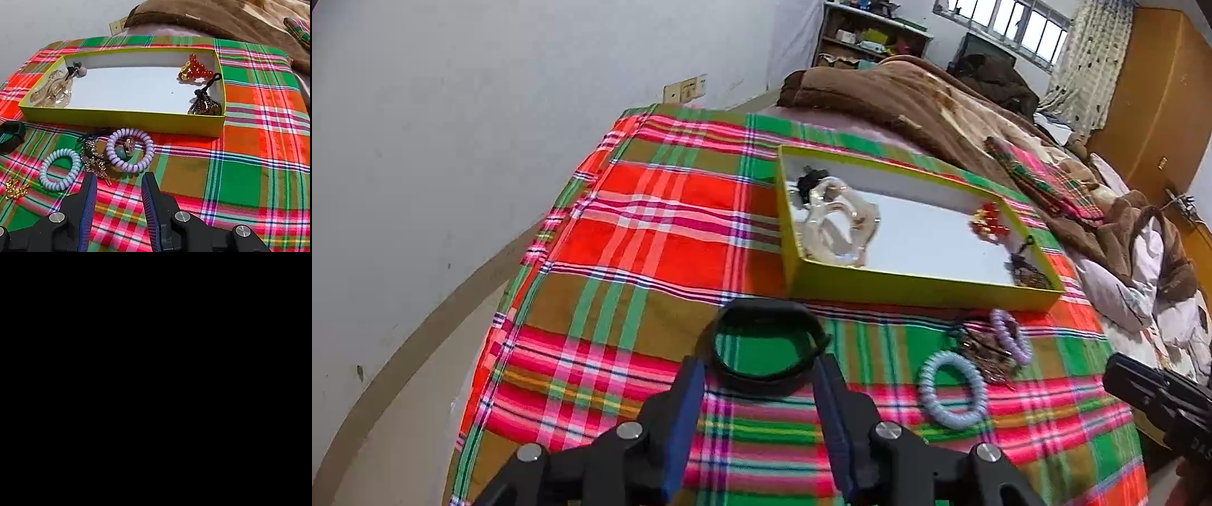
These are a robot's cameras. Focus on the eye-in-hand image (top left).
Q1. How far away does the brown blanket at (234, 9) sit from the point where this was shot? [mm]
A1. 532

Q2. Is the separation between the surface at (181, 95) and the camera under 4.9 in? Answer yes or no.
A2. No

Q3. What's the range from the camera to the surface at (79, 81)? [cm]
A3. 32.3

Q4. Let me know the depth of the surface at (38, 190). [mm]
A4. 191

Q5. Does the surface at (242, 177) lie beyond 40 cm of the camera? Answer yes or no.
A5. No

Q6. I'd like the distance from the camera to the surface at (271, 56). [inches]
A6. 13.0

